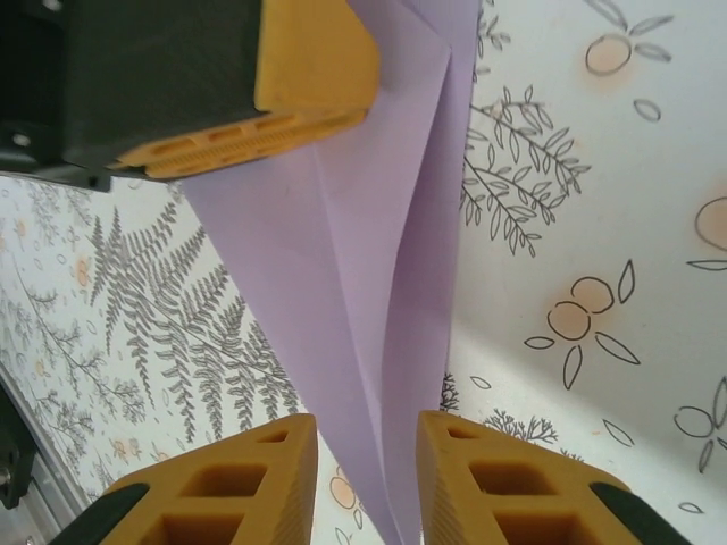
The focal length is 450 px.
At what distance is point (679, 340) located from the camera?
0.308 feet

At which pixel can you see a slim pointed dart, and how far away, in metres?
[375,284], 0.129 metres

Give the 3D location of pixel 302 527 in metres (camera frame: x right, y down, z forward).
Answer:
(-0.011, 0.045, 0.078)

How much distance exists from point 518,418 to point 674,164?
0.226ft

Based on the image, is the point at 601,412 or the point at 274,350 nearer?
the point at 601,412

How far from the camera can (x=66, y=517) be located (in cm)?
29.3

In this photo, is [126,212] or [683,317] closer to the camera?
[683,317]

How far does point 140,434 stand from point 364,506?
5.56 inches

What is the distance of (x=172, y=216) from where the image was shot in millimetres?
189

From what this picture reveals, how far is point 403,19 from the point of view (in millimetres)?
120

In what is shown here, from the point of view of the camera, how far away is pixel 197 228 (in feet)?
0.590

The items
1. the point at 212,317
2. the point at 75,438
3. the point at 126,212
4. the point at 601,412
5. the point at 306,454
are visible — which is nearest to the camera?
the point at 306,454

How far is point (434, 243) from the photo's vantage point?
0.399 ft

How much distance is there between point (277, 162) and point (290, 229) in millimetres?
23

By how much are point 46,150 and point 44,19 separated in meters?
0.024

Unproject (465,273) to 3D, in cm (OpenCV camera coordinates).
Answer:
(2.7, 0.0, 11.9)

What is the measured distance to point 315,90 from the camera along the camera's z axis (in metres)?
0.095

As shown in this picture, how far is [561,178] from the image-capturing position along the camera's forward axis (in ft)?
0.338
